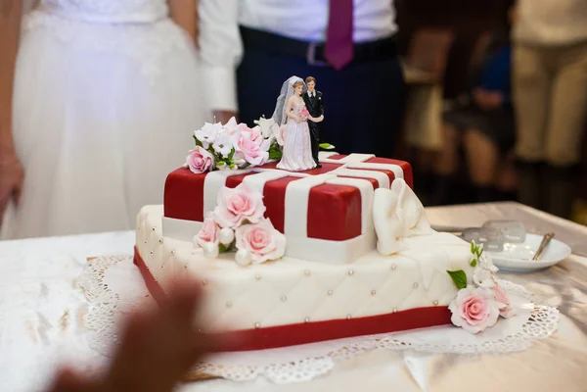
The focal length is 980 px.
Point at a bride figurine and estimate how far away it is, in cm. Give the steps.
Location: (294, 126)
Endpoints: (291, 77), (298, 171)
Apparent size = sqrt((298 - 291)^2 + (171 - 77)^2) = 94 px
Actual size: about 11.9 cm
Distance = focal length * actual size / apparent size = 980 * 11.9 / 94 = 124.1 cm
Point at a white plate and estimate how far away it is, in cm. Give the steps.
Location: (527, 252)
Endpoints: (493, 260), (569, 249)
Apparent size = sqrt((569 - 493)^2 + (260 - 249)^2) = 77 px
Actual size: about 11.4 cm
Distance = focal length * actual size / apparent size = 980 * 11.4 / 77 = 145.1 cm
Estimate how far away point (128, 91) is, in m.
1.878
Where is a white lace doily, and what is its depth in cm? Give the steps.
Location: (317, 358)
Endpoints: (86, 318), (548, 334)
Apparent size = sqrt((548 - 86)^2 + (334 - 318)^2) = 462 px
Actual size: about 54.6 cm
Distance = focal length * actual size / apparent size = 980 * 54.6 / 462 = 115.8 cm
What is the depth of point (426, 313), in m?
1.192
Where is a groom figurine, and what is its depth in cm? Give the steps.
Location: (315, 113)
Endpoints: (311, 76), (318, 167)
Apparent size = sqrt((318 - 311)^2 + (167 - 76)^2) = 91 px
Actual size: about 11.6 cm
Distance = focal length * actual size / apparent size = 980 * 11.6 / 91 = 124.9 cm
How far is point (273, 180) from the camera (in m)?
1.190
